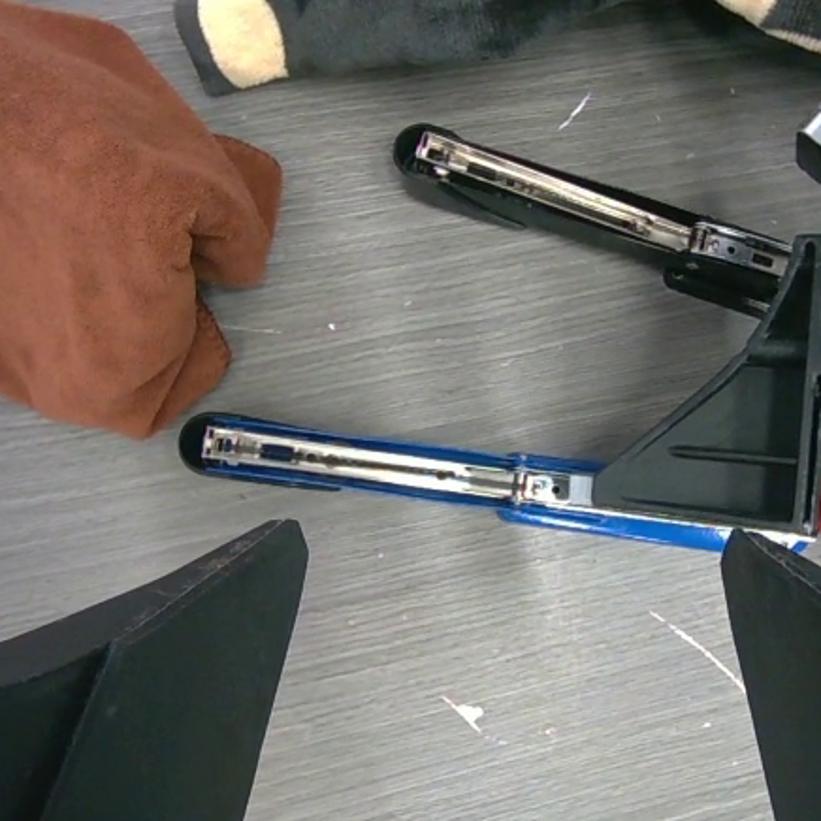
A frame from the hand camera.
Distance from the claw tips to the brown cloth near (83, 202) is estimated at 20.1 centimeters.
